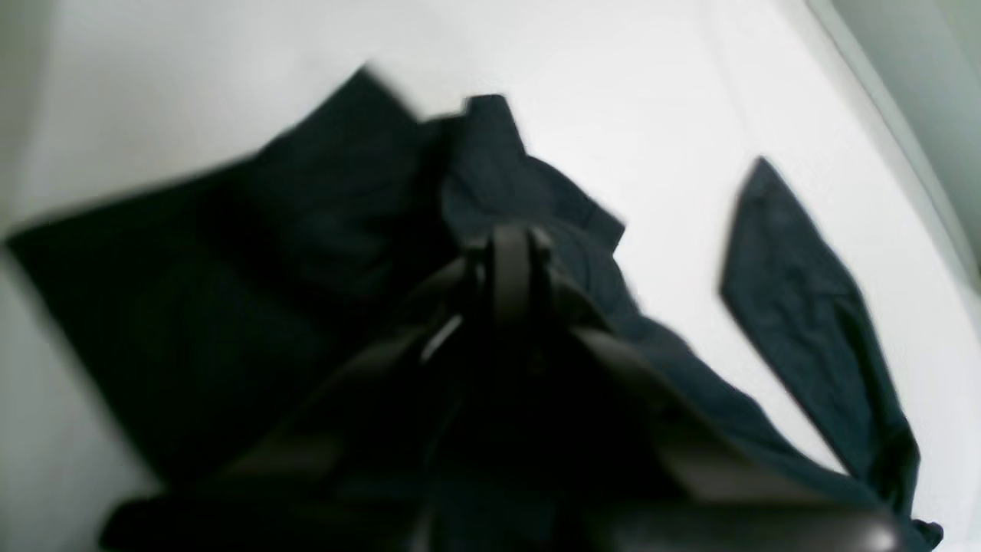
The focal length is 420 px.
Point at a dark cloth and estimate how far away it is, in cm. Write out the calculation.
Pixel: (792, 296)
Edges: (735, 216), (917, 473)
Size in pixels = sqrt((917 - 735)^2 + (473 - 216)^2) = 315 px
Actual size: about 26.1 cm
Distance from the camera = focal length * actual size / size in pixels = 420 * 26.1 / 315 = 34.8 cm
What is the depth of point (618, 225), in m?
0.258
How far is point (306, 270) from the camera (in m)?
0.160
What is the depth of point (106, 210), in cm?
14.2
